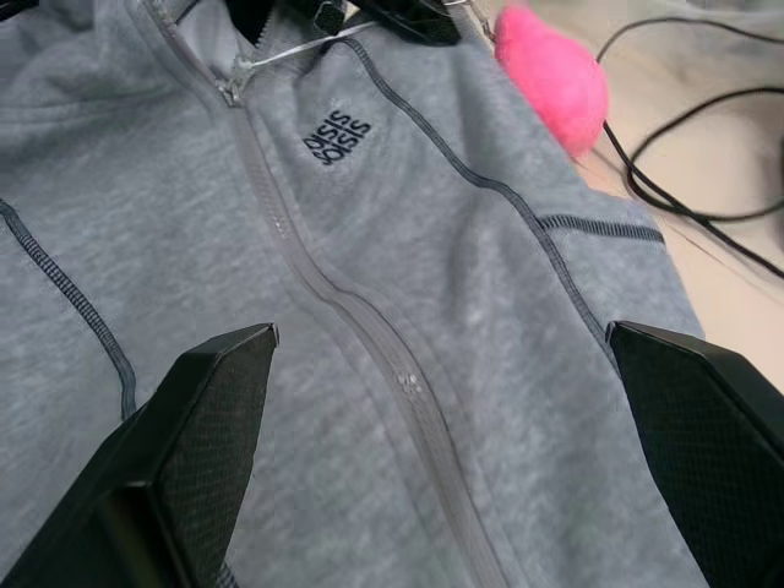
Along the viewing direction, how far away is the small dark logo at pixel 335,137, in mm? It's 247 millimetres away.
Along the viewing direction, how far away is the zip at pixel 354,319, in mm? It's 192 millimetres away.
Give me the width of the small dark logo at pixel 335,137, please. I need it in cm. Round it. 3 centimetres wide.
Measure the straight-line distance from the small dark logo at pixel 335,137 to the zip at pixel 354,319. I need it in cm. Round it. About 11 centimetres apart.
